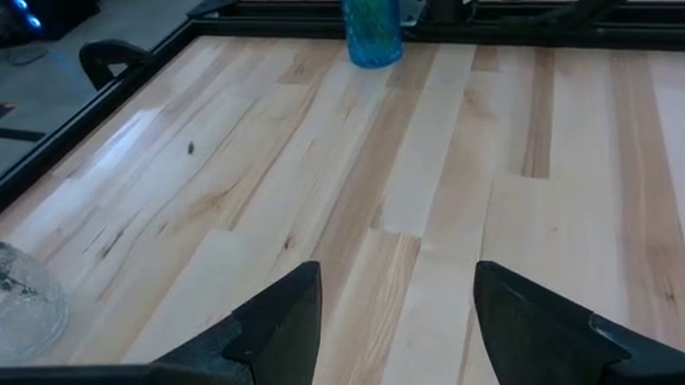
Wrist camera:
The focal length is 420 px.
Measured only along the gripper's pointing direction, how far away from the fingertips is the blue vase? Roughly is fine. The axial distance from the jaws to the blue vase is 400 mm.
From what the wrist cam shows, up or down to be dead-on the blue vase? In the wrist camera image, pointing straight at the blue vase requires the gripper to move up.
